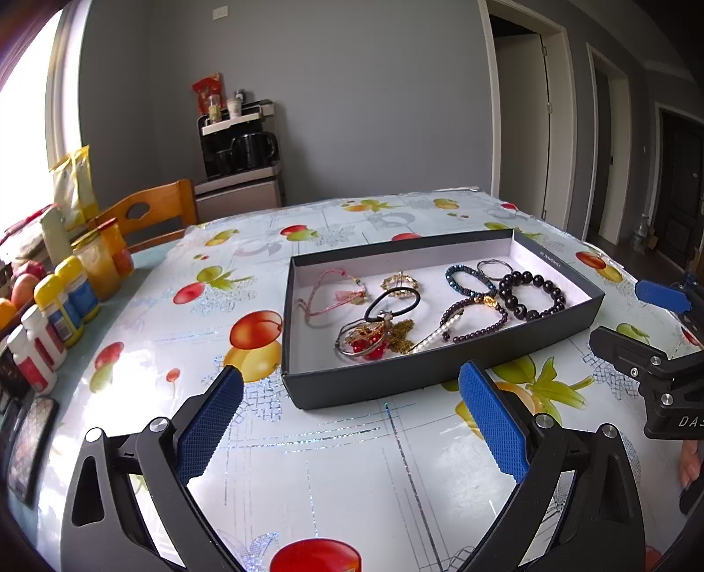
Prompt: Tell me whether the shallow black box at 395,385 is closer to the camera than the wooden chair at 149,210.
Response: Yes.

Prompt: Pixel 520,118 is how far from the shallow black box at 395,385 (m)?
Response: ~2.340 m

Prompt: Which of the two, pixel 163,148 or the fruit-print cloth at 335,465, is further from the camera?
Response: Pixel 163,148, it's more distant.

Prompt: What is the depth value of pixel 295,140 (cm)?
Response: Close to 122.0 cm.

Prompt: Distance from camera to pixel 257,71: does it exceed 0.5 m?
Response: Yes.

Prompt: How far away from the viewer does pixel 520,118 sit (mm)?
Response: Somewhere near 1505 mm.

